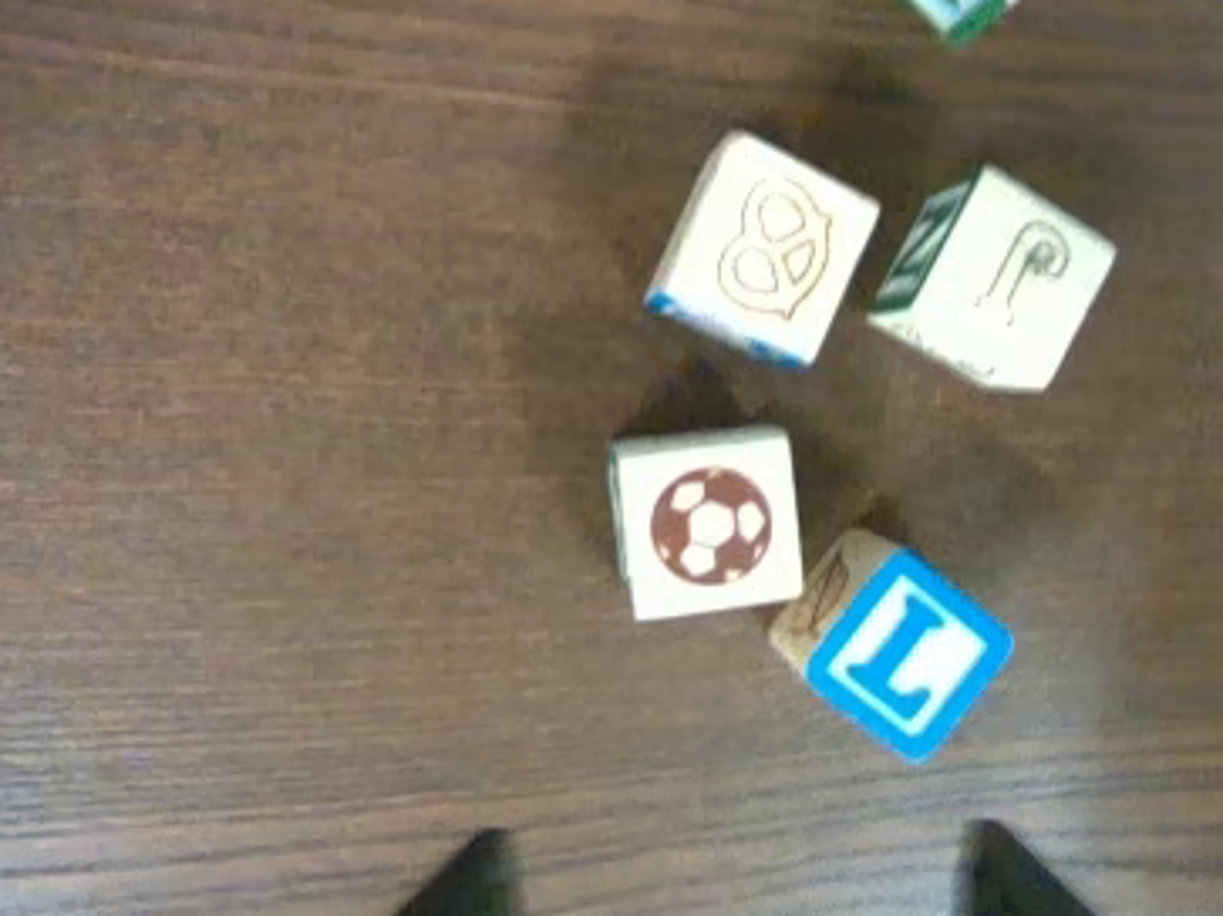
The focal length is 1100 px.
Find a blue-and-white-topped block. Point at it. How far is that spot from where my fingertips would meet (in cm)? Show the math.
Where the fingertips would meet: pixel (738, 885), depth ≈ 9.5 cm
Blue-and-white-topped block: pixel (891, 641), depth ≈ 19.9 cm
Forward = object depth − fingertip depth = 19.9 − 9.5 = 10.4 cm
Right of the fingertips ≈ 2.7 cm
Down from the fingertips ≈ -0.8 cm
Straight-line distance = √(forward² + right² + down²) = √(10.4² + 2.7² + (-0.8)²) = 10.8 cm
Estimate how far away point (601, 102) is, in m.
0.211
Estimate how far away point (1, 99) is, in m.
0.192
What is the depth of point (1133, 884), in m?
0.251
